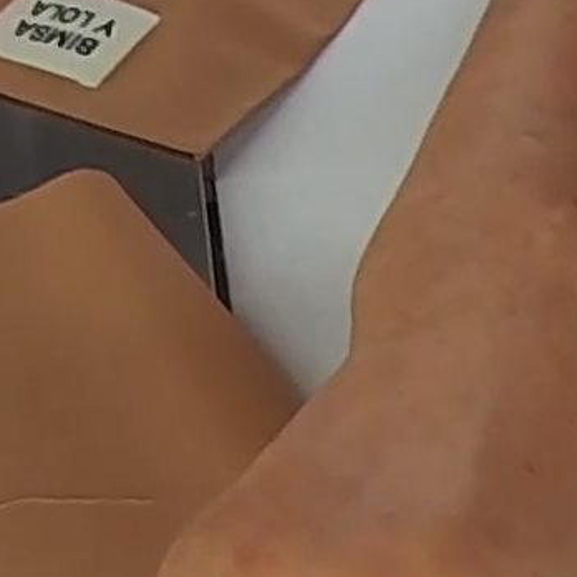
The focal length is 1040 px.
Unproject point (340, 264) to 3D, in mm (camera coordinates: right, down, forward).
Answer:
(17, -8, 333)

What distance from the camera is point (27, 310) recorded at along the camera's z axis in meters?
0.305

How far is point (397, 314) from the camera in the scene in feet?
0.686

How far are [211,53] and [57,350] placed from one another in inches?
5.34

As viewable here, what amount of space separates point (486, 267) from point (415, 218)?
0.025 meters

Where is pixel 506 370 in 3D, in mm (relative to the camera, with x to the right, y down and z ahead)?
(39, 15, 186)

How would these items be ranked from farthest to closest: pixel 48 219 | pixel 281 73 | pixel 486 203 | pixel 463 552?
pixel 281 73, pixel 48 219, pixel 486 203, pixel 463 552

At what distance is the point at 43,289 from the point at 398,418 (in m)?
0.159

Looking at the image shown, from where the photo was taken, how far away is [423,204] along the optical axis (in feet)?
0.746

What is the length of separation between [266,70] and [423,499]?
243 mm

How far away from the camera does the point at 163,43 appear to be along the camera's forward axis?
378 mm

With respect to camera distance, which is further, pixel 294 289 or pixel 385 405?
pixel 294 289

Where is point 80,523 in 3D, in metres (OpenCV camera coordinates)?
(-0.051, 0.058, 0.260)

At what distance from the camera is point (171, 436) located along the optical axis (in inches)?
10.84

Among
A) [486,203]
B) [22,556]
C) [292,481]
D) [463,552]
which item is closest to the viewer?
[463,552]

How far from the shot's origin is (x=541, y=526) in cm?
16.4

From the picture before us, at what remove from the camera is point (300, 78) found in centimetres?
37.9

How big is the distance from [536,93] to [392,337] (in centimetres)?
7.7

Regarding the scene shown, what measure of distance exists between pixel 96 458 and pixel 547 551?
142mm

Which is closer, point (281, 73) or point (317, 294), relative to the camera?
point (317, 294)

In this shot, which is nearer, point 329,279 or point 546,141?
point 546,141

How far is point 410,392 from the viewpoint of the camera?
0.187 metres

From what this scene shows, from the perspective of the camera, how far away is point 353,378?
201 mm
